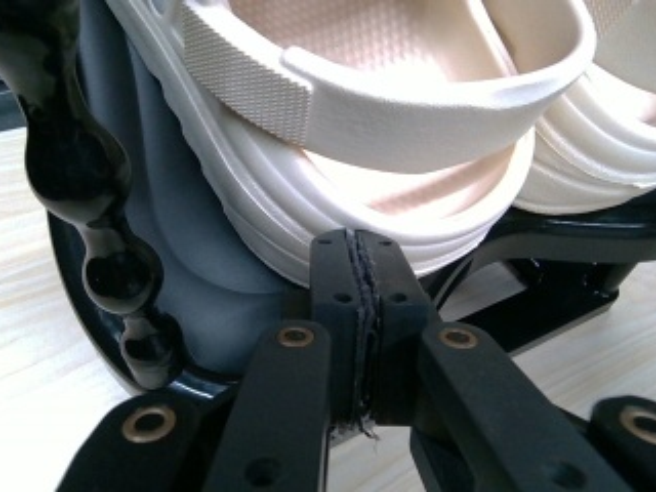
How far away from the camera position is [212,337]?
12.8 cm

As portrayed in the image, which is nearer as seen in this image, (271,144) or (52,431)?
(271,144)

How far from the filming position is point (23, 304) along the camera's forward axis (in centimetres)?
25.6

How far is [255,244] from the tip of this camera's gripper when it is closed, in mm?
30

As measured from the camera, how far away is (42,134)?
0.066 meters

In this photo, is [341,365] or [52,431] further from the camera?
[52,431]

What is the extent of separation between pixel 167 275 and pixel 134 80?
2.97 inches

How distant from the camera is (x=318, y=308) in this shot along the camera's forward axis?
0.078 metres

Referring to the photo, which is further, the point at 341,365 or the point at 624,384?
the point at 624,384

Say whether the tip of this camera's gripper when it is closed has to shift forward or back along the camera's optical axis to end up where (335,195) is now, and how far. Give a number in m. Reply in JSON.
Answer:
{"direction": "back", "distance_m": 0.018}

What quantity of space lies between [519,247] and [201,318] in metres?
0.120

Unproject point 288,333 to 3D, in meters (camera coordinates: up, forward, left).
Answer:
(-0.014, 0.073, 0.007)

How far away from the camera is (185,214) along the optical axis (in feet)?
0.472

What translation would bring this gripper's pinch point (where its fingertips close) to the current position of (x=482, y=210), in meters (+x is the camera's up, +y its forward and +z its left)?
(0.018, 0.015, -0.038)

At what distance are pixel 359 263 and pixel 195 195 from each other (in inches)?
3.06

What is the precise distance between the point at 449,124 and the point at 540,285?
21.3 centimetres

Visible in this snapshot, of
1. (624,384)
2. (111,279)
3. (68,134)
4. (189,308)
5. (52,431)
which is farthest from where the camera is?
(624,384)

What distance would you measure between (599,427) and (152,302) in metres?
0.086

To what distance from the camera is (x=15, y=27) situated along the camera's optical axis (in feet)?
0.173

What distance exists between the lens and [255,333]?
0.433ft

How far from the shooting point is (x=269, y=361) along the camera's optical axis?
2.60 inches

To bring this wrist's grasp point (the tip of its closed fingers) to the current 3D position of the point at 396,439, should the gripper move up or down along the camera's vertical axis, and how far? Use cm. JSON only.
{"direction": "down", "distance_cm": 8.8}

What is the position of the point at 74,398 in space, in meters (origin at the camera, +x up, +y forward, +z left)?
(-0.078, 0.221, 0.129)

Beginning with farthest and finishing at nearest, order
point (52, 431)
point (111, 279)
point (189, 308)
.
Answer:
point (52, 431) > point (189, 308) > point (111, 279)

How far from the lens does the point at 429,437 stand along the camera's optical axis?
0.076 m

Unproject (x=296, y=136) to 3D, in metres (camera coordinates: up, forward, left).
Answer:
(0.021, 0.085, 0.006)
